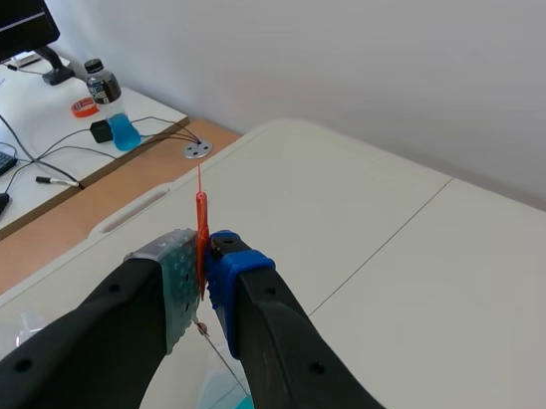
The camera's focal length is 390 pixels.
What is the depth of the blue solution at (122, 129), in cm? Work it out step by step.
Real size ~ 9.1 cm
Edges: (115, 115), (132, 149)
Size in the image = sqrt((132 - 115)**2 + (149 - 115)**2) = 38 px
Distance = focal length * real size / size in the image = 390 * 9.1 / 38 = 93.4 cm
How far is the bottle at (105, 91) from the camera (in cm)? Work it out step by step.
Real size ~ 22.3 cm
Edges: (90, 59), (133, 147)
Size in the image = sqrt((133 - 90)**2 + (147 - 59)**2) = 98 px
Distance = focal length * real size / size in the image = 390 * 22.3 / 98 = 88.7 cm
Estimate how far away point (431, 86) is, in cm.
52.7
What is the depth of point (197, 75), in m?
0.95
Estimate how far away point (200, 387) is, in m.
0.33
